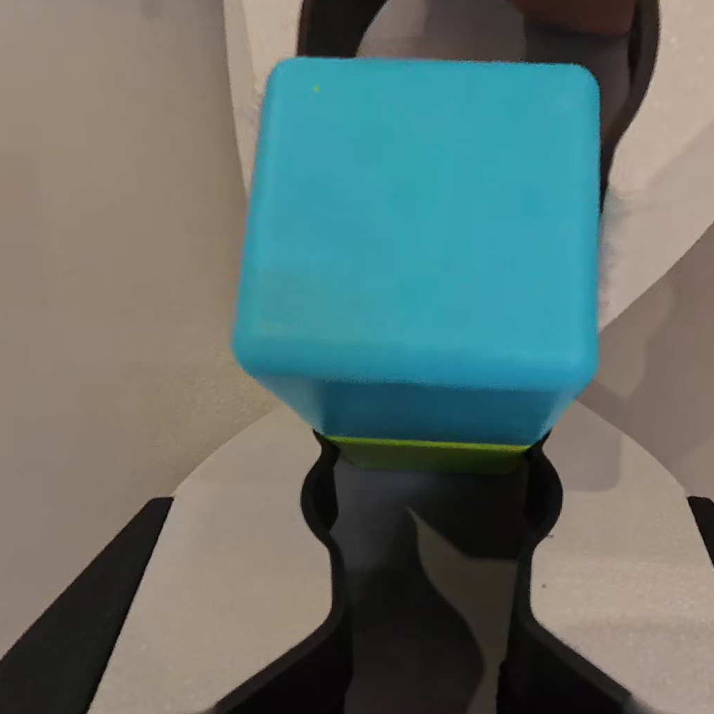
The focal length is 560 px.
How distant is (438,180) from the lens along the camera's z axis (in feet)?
0.223

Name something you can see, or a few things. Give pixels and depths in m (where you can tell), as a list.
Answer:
- green cube [435, 445]
- blue cube [420, 235]: 0.066 m

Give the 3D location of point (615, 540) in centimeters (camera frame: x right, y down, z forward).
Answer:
(3.9, 2.7, 7.6)

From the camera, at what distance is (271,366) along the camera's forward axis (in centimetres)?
6.6

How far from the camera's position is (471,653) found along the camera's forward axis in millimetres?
122

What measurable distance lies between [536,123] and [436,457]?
0.063 m

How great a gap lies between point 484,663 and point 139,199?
6.19 inches

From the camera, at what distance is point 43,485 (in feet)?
0.507

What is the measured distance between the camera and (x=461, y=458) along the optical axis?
4.34 inches

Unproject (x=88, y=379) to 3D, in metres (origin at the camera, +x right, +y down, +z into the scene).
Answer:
(-0.069, 0.008, 0.163)

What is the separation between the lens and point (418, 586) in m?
0.130

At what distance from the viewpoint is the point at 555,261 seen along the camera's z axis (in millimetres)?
63

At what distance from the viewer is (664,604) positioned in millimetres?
65
